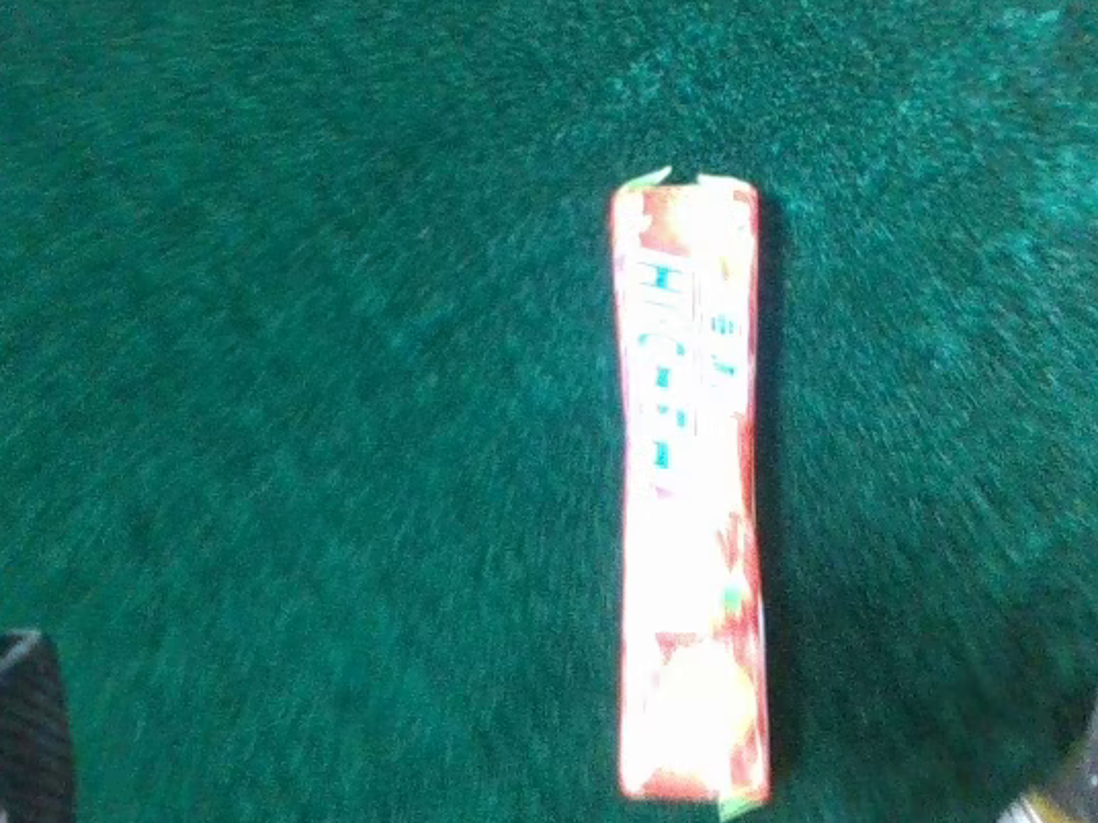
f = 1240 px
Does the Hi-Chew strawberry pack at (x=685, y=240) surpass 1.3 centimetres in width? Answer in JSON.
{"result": true}
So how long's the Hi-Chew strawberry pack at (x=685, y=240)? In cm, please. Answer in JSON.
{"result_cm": 12.4}
